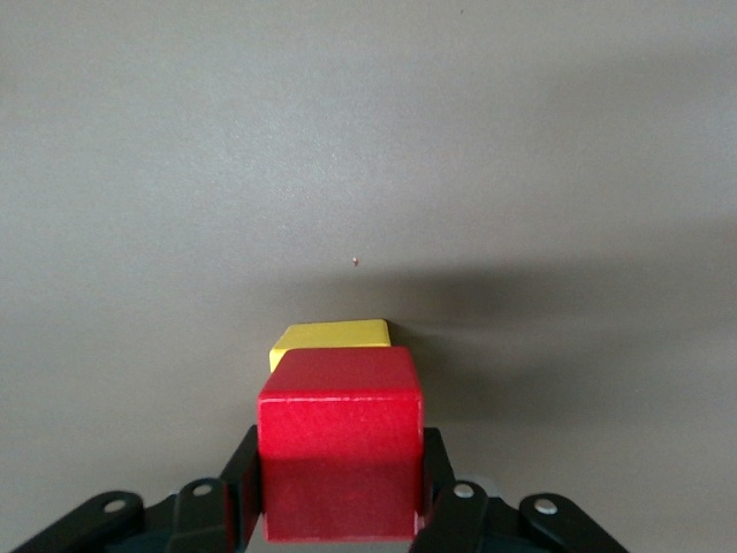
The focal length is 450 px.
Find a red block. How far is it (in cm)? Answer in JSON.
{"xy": [341, 421], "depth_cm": 13.4}
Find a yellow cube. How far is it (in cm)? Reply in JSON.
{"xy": [370, 333], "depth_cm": 20.5}
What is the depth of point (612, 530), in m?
0.246
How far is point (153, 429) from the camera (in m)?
0.235
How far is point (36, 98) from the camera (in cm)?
21.2
